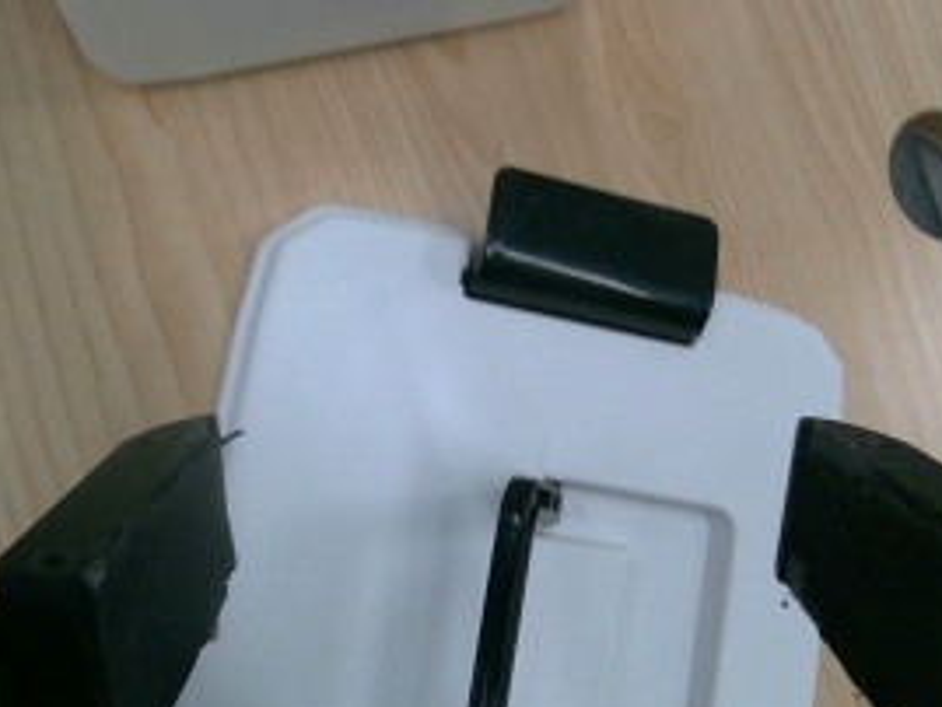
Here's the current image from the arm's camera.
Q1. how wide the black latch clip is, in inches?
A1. 1.4

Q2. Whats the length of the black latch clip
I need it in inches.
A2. 2.5

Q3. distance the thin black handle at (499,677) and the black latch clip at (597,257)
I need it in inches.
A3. 4.3

